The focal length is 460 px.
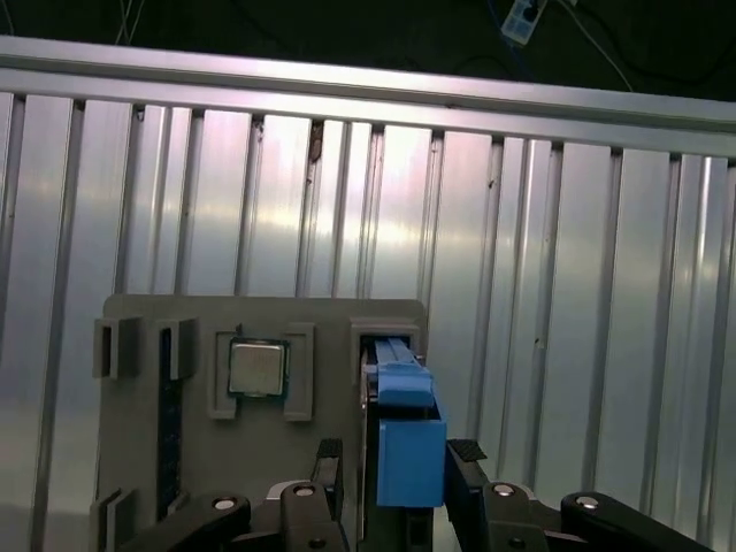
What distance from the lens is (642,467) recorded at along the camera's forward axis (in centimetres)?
29.9

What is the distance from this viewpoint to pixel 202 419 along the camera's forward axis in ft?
0.947

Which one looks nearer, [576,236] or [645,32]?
[576,236]

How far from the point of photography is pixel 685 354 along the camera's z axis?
0.300m

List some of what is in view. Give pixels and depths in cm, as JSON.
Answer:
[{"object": "disk", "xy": [408, 450], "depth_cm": 13.8}]

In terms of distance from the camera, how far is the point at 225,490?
0.947 feet

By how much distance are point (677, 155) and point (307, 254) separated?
0.257m

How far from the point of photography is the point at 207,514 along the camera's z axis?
102mm

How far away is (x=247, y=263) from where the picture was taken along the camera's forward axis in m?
0.299

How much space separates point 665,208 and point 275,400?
0.286 metres

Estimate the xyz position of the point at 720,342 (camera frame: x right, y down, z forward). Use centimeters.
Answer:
(23.7, 4.0, 30.1)

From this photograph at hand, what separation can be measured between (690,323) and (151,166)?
37.4cm

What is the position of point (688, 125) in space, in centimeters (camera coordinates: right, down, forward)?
(21.7, -10.6, 30.3)

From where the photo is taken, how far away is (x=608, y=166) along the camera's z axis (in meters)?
0.302

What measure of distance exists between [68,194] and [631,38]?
1.347 metres

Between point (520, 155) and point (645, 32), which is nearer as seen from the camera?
point (520, 155)

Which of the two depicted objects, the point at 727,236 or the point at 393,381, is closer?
the point at 393,381

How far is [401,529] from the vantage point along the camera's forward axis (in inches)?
5.56
